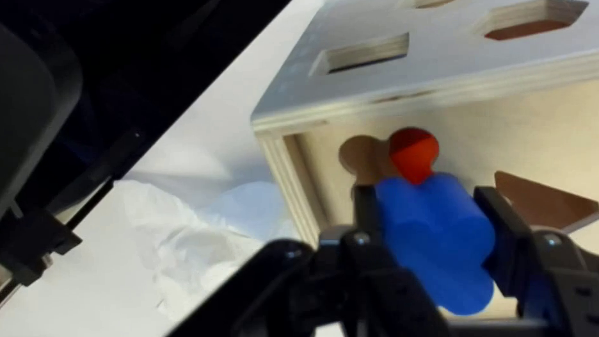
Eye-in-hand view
The vector from the blue block @ 443,245 to point 490,203 has a length of 2 cm.
The estimated distance from point 440,261 to point 113,265 is 40 cm.
From where the picture was taken, point 398,150 is about 17 cm away.
The real-world distance between point 230,101 and point 591,31 is approximately 24 cm.
The range from the camera to point 490,203 is 14 cm.
In camera coordinates, the blue block @ 443,245 has a depth of 14 cm.
Point 527,115 and point 230,101 differ in depth, and the closer of them is point 527,115.
The camera sees point 440,261 at a depth of 14 cm.
